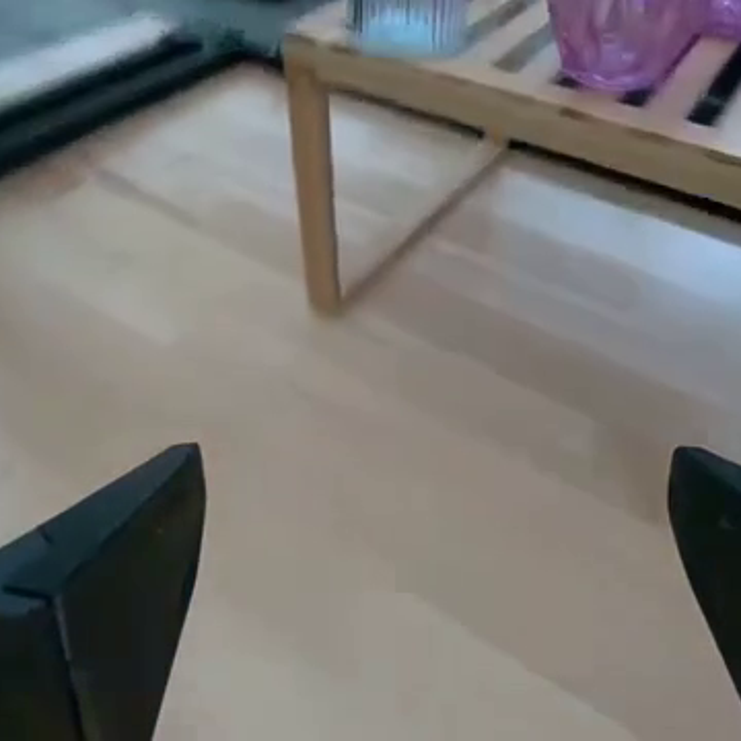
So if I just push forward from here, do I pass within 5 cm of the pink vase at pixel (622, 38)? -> no
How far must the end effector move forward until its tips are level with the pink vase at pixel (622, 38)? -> 7.0 in
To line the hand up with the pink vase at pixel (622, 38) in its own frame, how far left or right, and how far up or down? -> 2.9 in to the right, 3.3 in up
